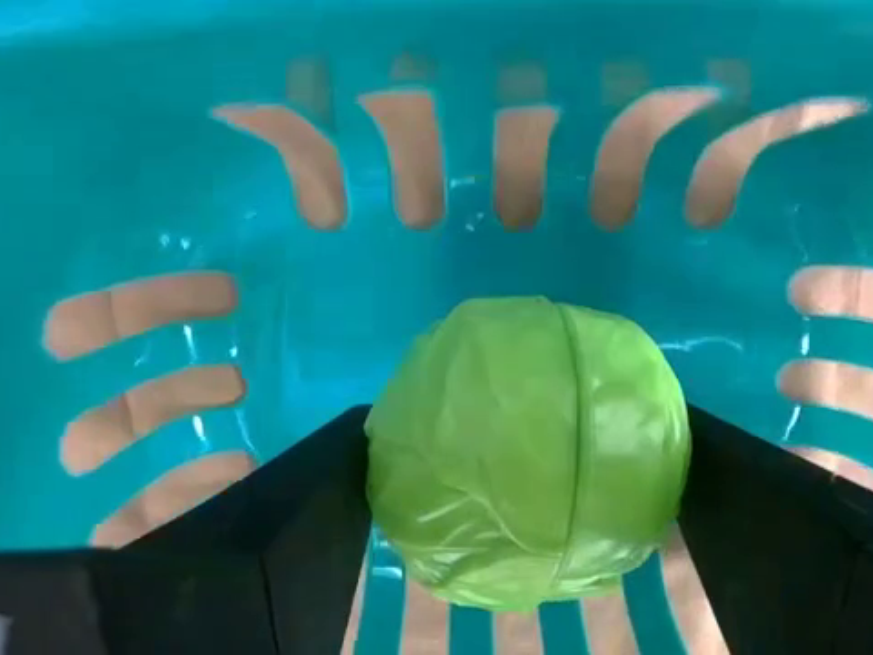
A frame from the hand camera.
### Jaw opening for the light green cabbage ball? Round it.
Approx. 5 centimeters

